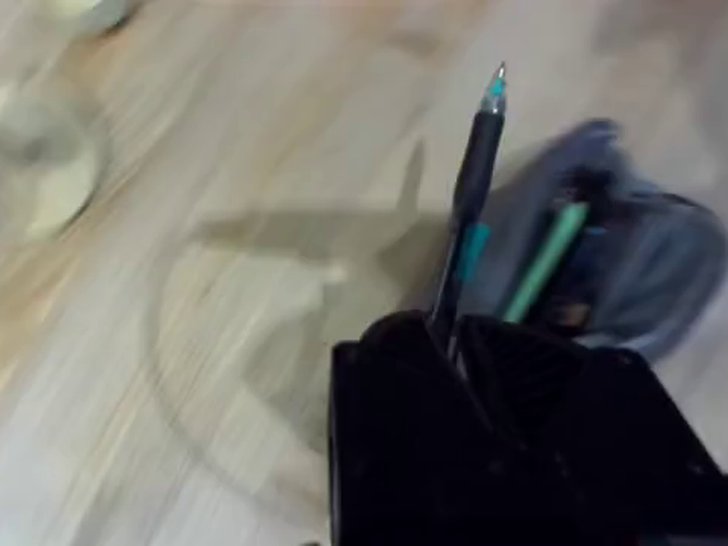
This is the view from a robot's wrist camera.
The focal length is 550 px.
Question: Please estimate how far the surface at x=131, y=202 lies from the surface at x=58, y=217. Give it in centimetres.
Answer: 4.8 centimeters

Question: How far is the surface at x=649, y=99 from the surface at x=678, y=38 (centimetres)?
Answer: 4.4 centimeters

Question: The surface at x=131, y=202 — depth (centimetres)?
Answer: 36.1 centimeters

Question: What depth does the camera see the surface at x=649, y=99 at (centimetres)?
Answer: 38.0 centimeters

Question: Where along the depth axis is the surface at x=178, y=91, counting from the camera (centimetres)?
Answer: 36.6 centimeters

